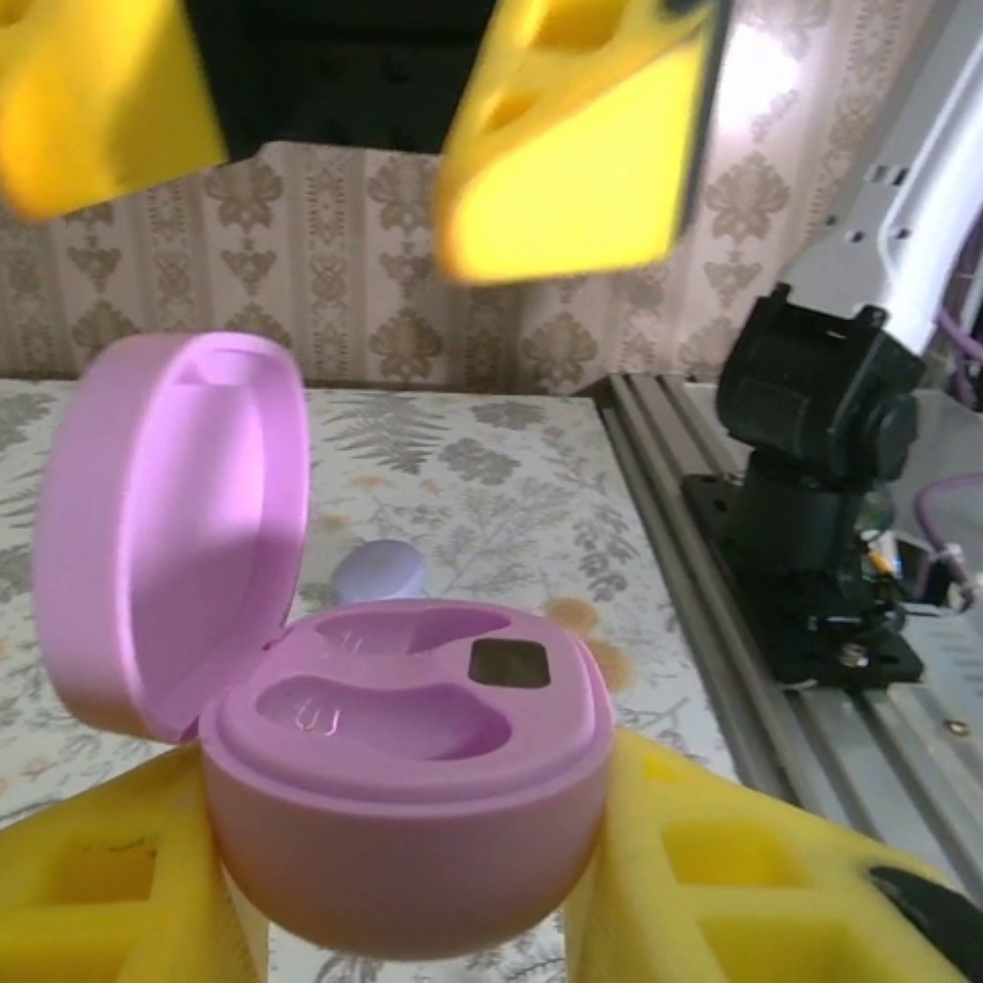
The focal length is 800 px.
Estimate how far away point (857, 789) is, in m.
0.325
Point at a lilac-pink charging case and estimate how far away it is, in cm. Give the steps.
Pixel: (467, 762)
Opposite edges: (64, 424), (554, 907)
Span in pixels = √((554 − 64)² + (907 − 424)²) = 688 px
Real span ≈ 5.7 cm
Distance from the camera = focal length × real span ÷ span in pixels = 800 × 5.7 ÷ 688 = 6.6 cm
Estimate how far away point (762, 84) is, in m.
0.618
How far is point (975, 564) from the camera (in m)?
0.476
